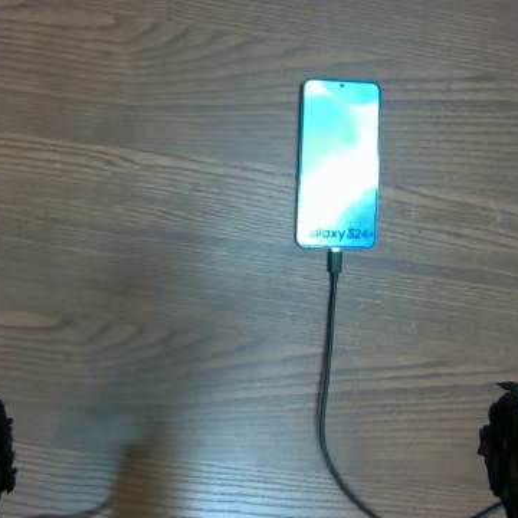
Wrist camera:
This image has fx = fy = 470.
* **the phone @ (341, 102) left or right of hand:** right
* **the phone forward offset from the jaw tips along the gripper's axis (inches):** 15.2
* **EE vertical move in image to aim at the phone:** up
